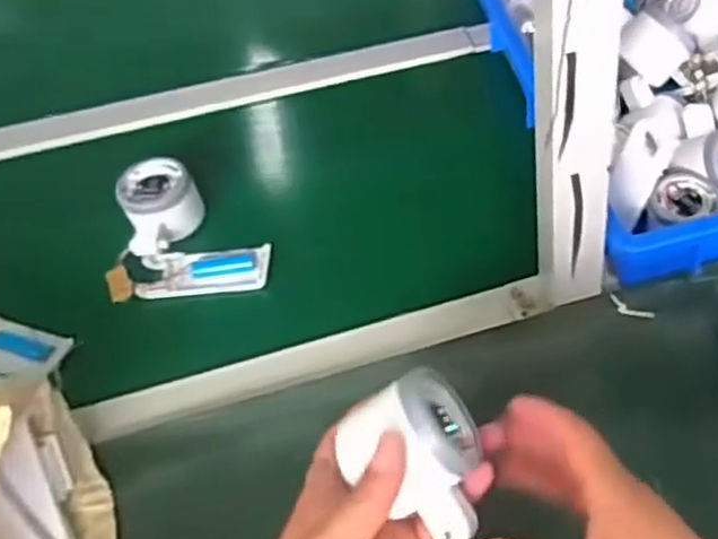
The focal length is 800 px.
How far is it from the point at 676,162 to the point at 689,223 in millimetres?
67

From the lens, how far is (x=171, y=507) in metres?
0.588

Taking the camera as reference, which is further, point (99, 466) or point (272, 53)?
point (272, 53)

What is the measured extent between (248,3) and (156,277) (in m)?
0.669

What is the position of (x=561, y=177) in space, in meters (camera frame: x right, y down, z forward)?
(0.132, -0.059, 0.503)

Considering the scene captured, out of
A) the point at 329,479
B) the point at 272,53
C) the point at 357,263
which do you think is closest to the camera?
the point at 329,479

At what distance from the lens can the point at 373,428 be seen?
1.336 ft

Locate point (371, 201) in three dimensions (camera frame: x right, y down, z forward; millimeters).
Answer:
(23, -89, 1049)

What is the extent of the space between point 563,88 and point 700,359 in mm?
272

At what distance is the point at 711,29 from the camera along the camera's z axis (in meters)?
0.686

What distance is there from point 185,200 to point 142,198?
3.4cm

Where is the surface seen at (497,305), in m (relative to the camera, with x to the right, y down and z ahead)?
(0.115, 0.029, 0.647)

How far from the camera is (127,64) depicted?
1.281 m

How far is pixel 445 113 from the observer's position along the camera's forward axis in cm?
102.4

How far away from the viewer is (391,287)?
3.425 feet

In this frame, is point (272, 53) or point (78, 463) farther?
point (272, 53)

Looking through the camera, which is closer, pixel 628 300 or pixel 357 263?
pixel 628 300

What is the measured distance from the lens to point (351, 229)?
3.431 feet

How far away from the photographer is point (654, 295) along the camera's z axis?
0.601 metres

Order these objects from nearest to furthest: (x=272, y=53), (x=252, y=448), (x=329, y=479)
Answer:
(x=329, y=479) < (x=252, y=448) < (x=272, y=53)

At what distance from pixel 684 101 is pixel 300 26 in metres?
0.763

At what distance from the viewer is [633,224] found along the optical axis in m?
0.623

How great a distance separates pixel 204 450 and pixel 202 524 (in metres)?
0.047
